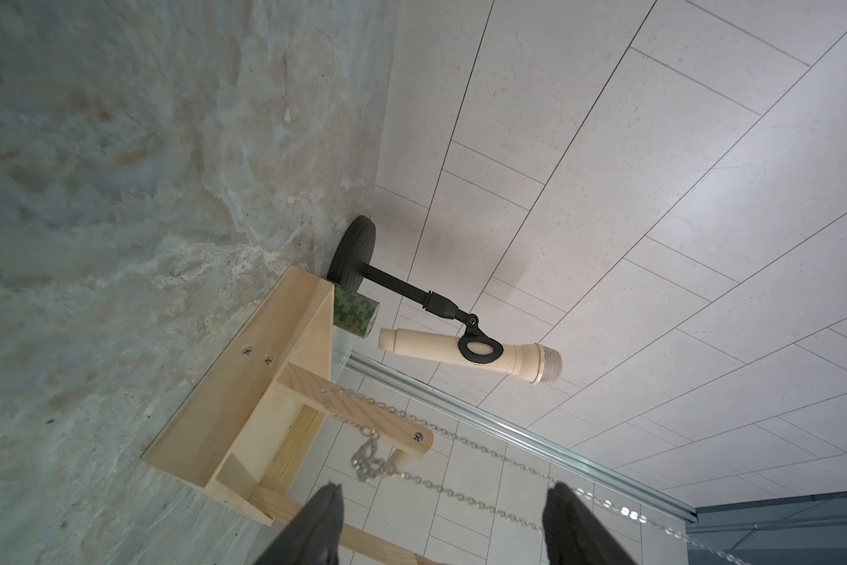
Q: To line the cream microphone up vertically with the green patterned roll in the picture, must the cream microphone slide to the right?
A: no
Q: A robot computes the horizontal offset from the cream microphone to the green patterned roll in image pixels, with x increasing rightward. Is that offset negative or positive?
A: negative
